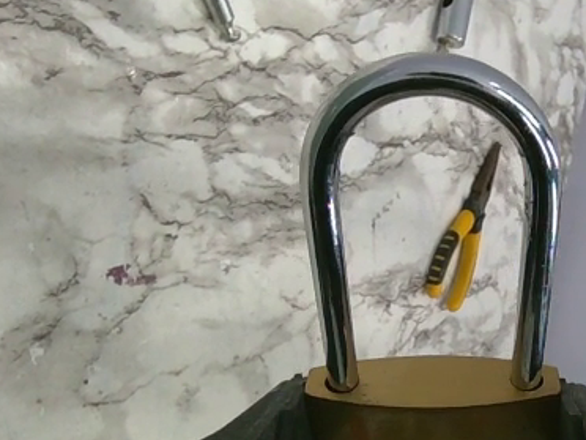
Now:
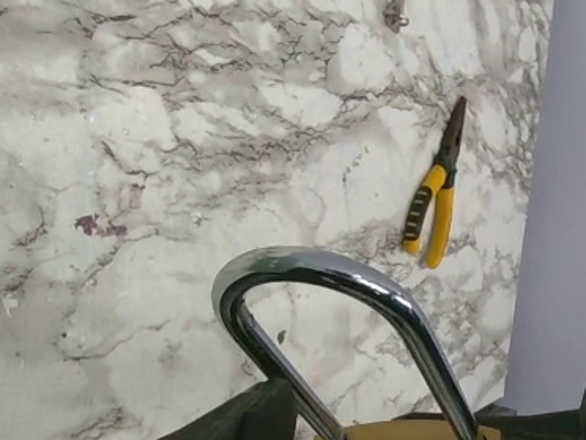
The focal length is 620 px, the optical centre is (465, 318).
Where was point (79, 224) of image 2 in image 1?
[110, 274]
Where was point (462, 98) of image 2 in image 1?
[496, 143]
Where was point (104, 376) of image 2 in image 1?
[121, 420]
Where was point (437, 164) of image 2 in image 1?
[466, 209]
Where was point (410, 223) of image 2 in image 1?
[434, 267]
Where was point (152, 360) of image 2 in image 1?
[168, 404]
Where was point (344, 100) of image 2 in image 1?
[380, 147]
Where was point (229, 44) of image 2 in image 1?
[272, 97]
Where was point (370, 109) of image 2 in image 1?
[405, 156]
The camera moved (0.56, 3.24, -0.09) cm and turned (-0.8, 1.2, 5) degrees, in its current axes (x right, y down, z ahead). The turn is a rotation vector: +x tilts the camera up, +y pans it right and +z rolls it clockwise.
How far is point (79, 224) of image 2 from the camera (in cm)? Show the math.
Match in image 1: (110, 274)
Lens distortion: small
With the camera's turn undone = (110, 274) rotated by (0.8, -1.2, -5) degrees = (89, 297)
Shift in y = 297 − 224 = 73 px
Pixels from centre = 297 − 318 = -21 px
Depth = (focal length × move down − pixels from centre × move ahead) / shift = (620 × 3.24 − (-21) × (-0.09)) / 73 = (2008.8 − 1.89) / 73 = 2006.91 / 73 = 27.5 cm
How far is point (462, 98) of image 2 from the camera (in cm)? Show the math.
Match in image 1: (496, 143)
Lens distortion: small
With the camera's turn undone = (496, 143) rotated by (0.8, -1.2, -5) degrees = (467, 132)
Shift in y = 132 − 98 = 34 px
Pixels from centre = 132 − 318 = -186 px
Depth = (focal length × move down − pixels from centre × move ahead) / shift = (620 × 3.24 − (-186) × (-0.09)) / 34 = (2008.8 − 16.74) / 34 = 1992.06 / 34 = 58.6 cm
